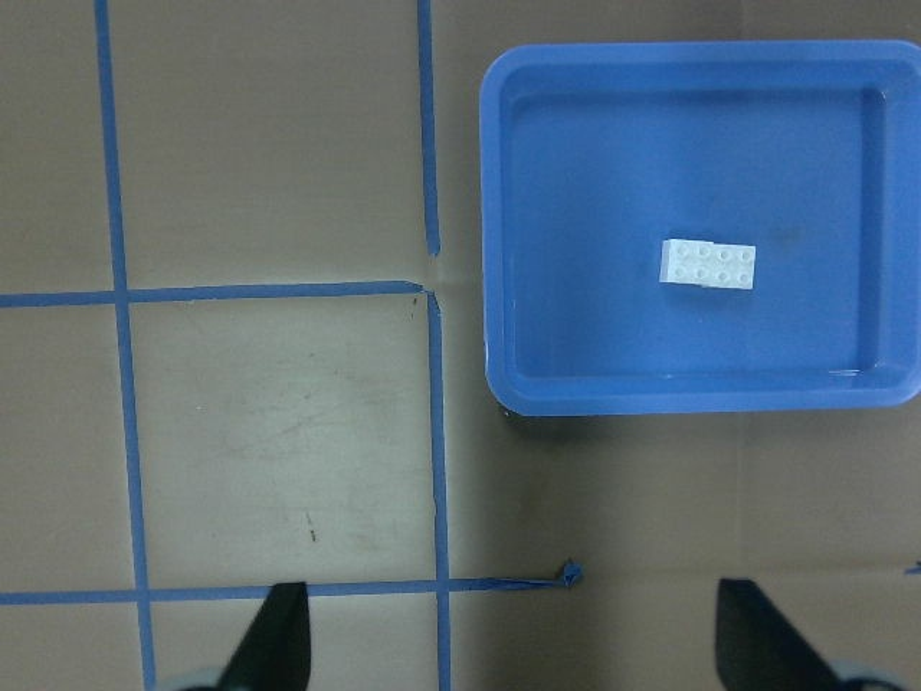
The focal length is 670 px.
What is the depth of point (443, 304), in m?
0.514
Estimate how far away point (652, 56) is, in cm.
46.8
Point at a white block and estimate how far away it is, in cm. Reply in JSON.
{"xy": [695, 262], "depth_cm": 49.3}
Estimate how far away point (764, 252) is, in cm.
51.2
